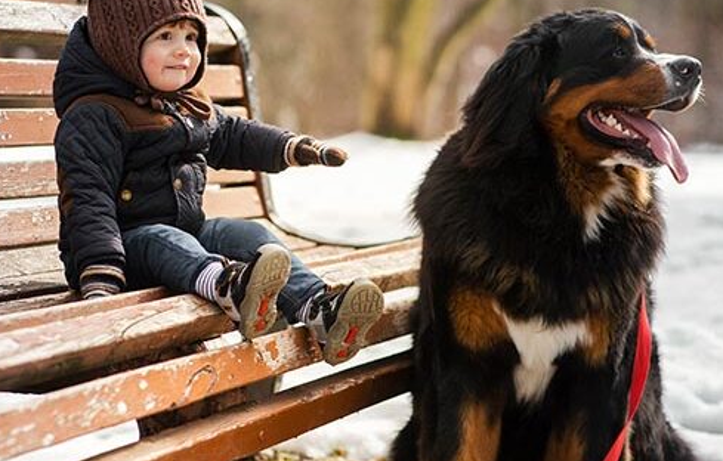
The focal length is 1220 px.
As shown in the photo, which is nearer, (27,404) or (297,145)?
(27,404)

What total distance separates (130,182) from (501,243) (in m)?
0.96

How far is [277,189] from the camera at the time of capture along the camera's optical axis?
32.2ft

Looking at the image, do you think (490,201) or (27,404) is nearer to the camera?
(27,404)

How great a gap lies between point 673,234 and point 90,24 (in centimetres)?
603

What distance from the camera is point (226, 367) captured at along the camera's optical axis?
108 inches

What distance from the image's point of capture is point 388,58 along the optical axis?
50.2ft

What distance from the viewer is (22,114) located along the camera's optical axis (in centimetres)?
371

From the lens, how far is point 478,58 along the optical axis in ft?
78.8

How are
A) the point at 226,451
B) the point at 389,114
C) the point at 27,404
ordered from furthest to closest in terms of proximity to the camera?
the point at 389,114 → the point at 226,451 → the point at 27,404

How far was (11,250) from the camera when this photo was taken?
3.54 m

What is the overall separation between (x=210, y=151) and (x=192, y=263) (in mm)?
603

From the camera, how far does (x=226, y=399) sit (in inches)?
112

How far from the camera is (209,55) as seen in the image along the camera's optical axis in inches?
182

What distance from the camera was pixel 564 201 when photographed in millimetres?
3117

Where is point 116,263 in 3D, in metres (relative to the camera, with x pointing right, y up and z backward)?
(-0.59, -0.08, -2.94)

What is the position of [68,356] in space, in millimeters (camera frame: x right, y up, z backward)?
(-559, -241, -2326)

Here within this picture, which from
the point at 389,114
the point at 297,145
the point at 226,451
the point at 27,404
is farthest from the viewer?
the point at 389,114

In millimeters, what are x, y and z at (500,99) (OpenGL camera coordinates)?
(359, 339, -3148)

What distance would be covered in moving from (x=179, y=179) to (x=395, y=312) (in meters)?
0.76

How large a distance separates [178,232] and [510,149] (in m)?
0.87

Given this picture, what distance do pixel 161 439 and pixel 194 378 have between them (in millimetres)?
145

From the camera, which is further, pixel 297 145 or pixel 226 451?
pixel 297 145
